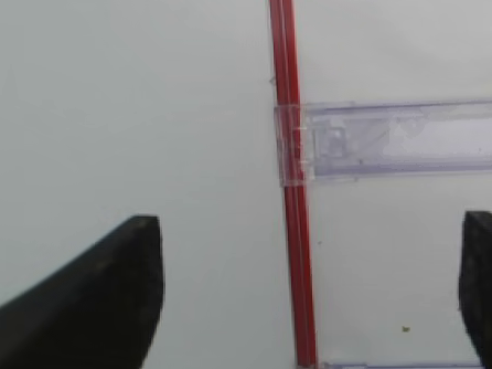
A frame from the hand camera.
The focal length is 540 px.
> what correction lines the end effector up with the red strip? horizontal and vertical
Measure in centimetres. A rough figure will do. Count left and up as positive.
0, -10
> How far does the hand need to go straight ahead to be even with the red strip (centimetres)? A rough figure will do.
12
